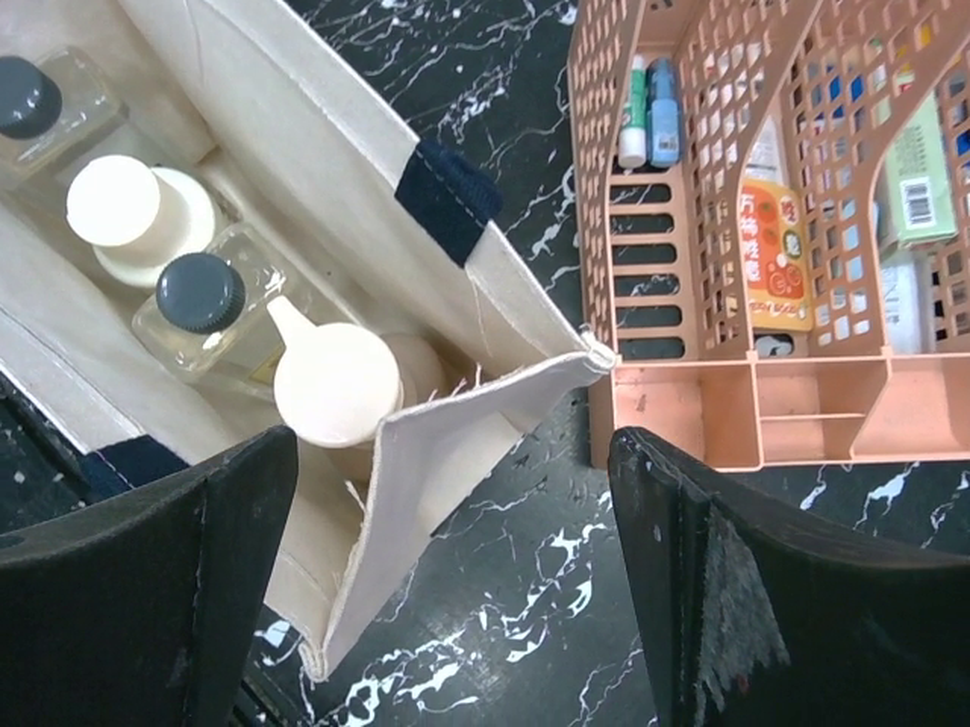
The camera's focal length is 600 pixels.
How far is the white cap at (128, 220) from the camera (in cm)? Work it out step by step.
Physical size ≈ 6.1 cm
Edge pixels: (94, 249), (184, 174)
Size in the image = √((184 - 94)² + (249 - 174)²) = 117 px
Depth = focal length × physical size / size in the image = 600 × 6.1 / 117 = 31.3 cm
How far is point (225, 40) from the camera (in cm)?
24.1
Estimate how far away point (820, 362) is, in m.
0.352
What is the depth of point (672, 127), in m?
0.438
